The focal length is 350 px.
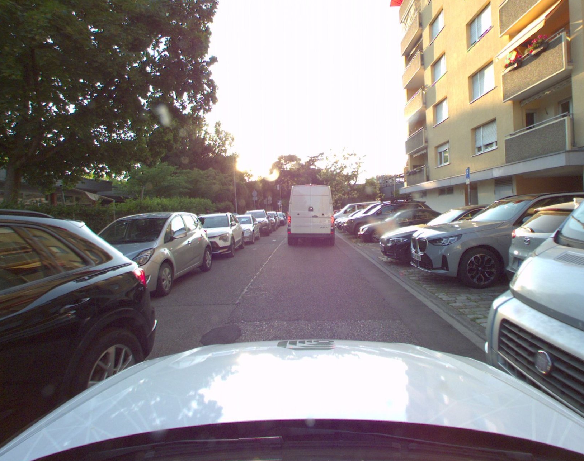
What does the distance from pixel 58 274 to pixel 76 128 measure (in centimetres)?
891

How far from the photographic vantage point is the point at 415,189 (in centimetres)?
2566

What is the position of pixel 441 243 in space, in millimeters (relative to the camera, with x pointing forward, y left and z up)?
(6537, -2824, -242)

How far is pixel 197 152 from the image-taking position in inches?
1875

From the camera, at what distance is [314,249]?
13361 millimetres

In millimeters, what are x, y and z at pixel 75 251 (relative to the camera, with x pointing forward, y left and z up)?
(2382, 1446, -135)

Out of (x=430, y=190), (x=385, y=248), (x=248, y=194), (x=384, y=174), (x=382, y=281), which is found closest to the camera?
(x=382, y=281)

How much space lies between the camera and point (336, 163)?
63.3m

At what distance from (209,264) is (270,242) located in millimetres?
7931

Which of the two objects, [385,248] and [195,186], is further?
[195,186]

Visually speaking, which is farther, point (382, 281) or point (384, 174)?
point (384, 174)

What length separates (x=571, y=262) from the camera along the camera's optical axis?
2166mm

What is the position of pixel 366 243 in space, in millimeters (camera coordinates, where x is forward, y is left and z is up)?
(15532, -3333, -558)

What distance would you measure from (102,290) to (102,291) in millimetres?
13

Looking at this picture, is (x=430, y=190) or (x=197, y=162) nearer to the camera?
(x=430, y=190)

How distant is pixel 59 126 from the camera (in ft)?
29.3

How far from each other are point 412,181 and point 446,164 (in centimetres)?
612

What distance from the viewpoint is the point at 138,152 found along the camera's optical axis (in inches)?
618

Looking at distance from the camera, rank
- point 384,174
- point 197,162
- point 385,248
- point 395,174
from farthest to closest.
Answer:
point 384,174, point 395,174, point 197,162, point 385,248

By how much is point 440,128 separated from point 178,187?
2000cm

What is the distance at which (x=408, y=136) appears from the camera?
28.6 metres

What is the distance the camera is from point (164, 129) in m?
13.2

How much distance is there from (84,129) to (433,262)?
9.90 meters
